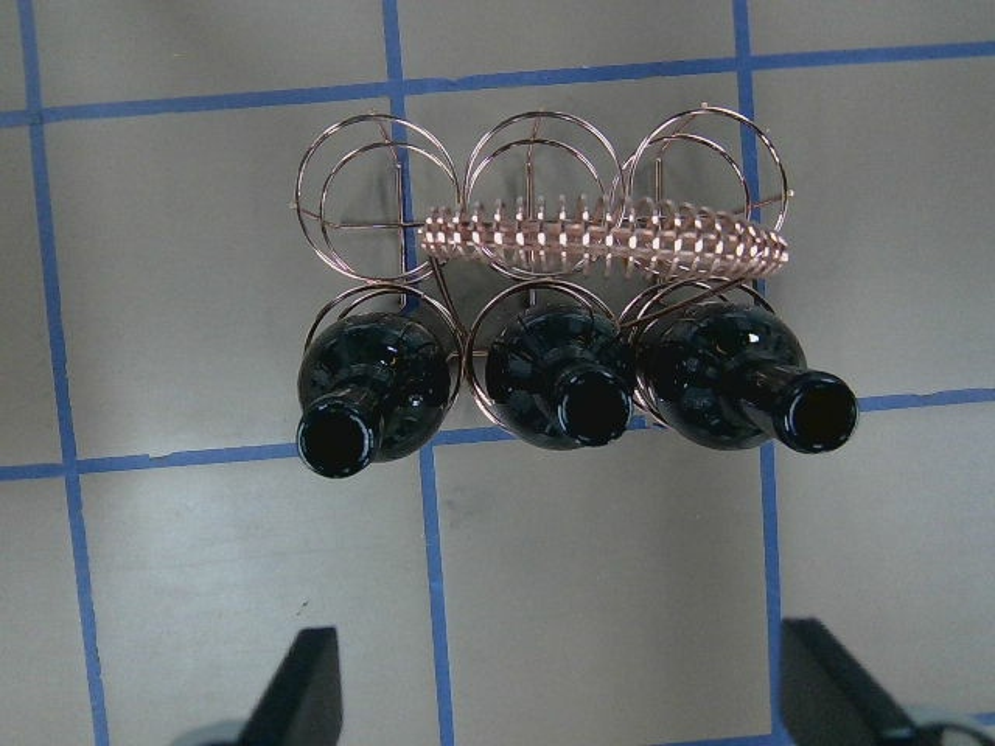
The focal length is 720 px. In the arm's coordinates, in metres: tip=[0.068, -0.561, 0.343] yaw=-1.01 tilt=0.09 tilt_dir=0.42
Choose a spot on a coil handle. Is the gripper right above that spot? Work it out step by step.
Coil handle: at (608, 240)
Where the gripper would land: (514, 454)
Offset right in the picture ≈ 0.015 m
Offset up in the picture ≈ 0.092 m
Picture right, in the arm's axes = (cos(yaw), sin(yaw)) = (cos(-1.01), sin(-1.01)) = (0.532, -0.847)
Picture up, in the arm's axes = (-sin(yaw), cos(yaw)) = (0.847, 0.532)
Move = offset right × picture right + offset up × picture up = 0.015 × (0.532, -0.847) + 0.092 × (0.847, 0.532) = (0.086, 0.036) m
Goal = tip + move = (0.068, -0.561) + (0.086, 0.036) = (0.154, -0.525) m
Distance to move = √(0.086² + 0.036²) = 0.093 m
Lined up (within 0.02 m)? 0.093 ≥ 0.02, so no
